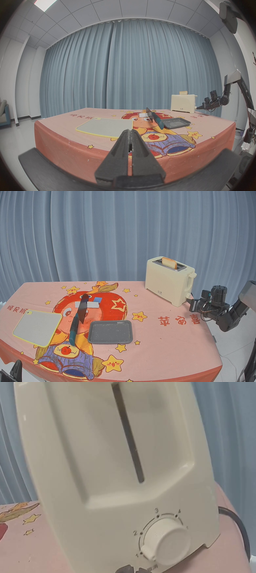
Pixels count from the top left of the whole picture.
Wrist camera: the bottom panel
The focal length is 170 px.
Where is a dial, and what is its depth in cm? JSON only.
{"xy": [165, 543], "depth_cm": 10.1}
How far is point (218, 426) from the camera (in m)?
0.675
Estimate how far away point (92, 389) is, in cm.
8.8
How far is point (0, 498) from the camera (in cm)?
128.9
